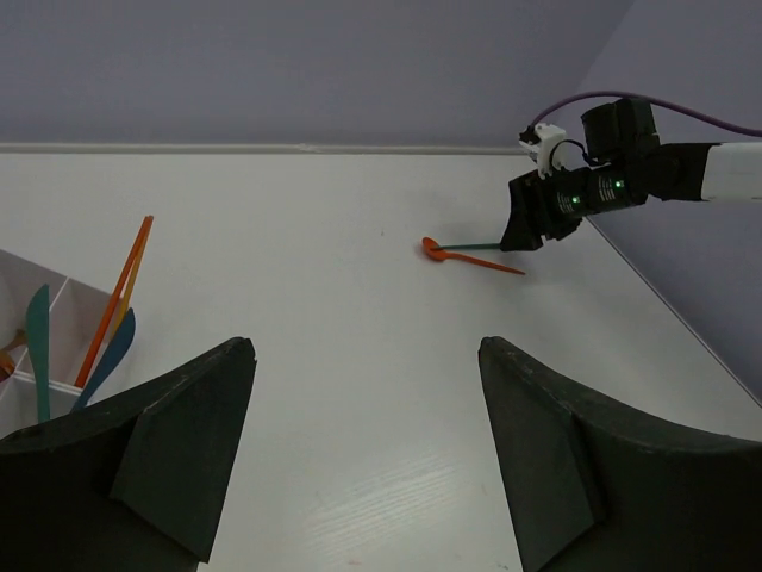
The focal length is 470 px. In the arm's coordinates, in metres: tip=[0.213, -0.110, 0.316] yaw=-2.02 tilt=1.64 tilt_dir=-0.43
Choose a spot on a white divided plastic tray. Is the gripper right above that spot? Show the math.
White divided plastic tray: at (77, 304)
Spot straight below the gripper: (265, 569)
Error right in the picture ≈ -0.197 m
Error up in the picture ≈ 0.176 m
Picture right, in the arm's axes = (cos(yaw), sin(yaw)) = (cos(-2.02), sin(-2.02)) = (-0.434, -0.901)
Picture up, in the arm's axes = (-sin(yaw), cos(yaw)) = (0.901, -0.434)
Move = error right × picture right + error up × picture up = -0.197 × (-0.434, -0.901) + 0.176 × (0.901, -0.434) = (0.244, 0.101) m
New position = tip + move = (0.213, -0.110) + (0.244, 0.101) = (0.457, -0.009) m
Length of the move = √(0.244² + 0.101²) = 0.264 m
Lined up (within 0.02 m)? 0.264 ≥ 0.02, so no
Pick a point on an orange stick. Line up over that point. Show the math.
Orange stick: at (93, 344)
Spot straight below the gripper: (265, 569)
Error right in the picture ≈ -0.173 m
Error up in the picture ≈ 0.143 m
Picture right, in the arm's axes = (cos(yaw), sin(yaw)) = (cos(-2.02), sin(-2.02)) = (-0.434, -0.901)
Picture up, in the arm's axes = (-sin(yaw), cos(yaw)) = (0.901, -0.434)
Move = error right × picture right + error up × picture up = -0.173 × (-0.434, -0.901) + 0.143 × (0.901, -0.434) = (0.204, 0.094) m
New position = tip + move = (0.213, -0.110) + (0.204, 0.094) = (0.417, -0.016) m
Length of the move = √(0.204² + 0.094²) = 0.225 m
Already lined up (within 0.02 m)? 0.225 ≥ 0.02, so no
